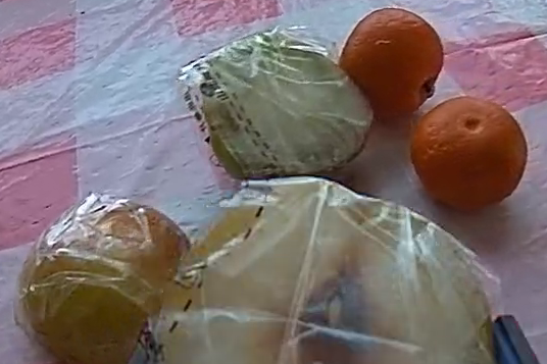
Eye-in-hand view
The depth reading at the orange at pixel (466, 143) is twenty-one centimetres.
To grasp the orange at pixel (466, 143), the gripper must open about four centimetres.
